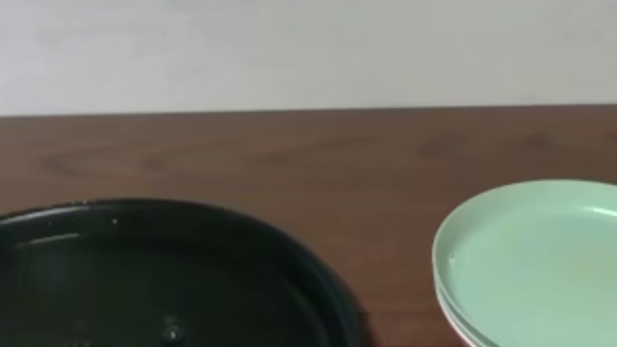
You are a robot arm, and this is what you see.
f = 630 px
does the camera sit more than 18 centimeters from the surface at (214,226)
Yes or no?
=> Yes.
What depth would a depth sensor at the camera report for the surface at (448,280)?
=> Around 34.6 centimeters.
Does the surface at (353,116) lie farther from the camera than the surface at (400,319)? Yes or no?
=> Yes.
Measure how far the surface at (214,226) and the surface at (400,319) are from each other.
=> Around 14.4 centimeters.
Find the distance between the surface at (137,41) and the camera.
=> Around 61.1 centimeters.
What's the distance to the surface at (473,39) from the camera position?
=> Around 56.0 centimeters.
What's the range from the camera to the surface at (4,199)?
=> Around 52.6 centimeters.
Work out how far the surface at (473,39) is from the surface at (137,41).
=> Around 30.9 centimeters.
